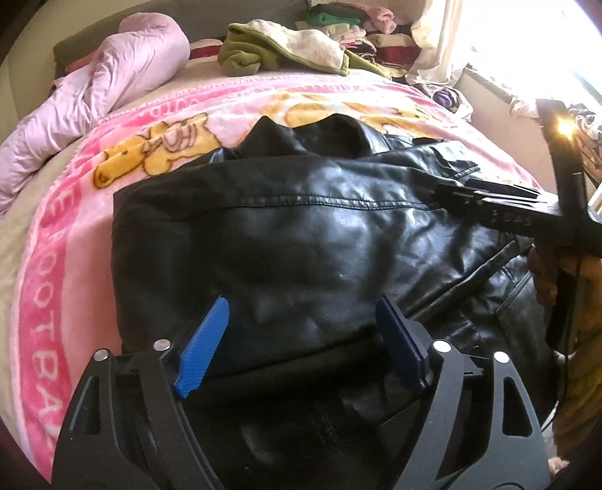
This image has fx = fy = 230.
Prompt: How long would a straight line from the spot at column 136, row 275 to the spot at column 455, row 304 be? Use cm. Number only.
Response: 22.5

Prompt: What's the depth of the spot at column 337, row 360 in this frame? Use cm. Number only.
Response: 10.6

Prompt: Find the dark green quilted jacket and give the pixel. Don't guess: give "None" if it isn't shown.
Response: None

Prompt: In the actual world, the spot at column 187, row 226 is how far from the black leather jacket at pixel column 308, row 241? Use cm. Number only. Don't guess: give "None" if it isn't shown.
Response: 8.1

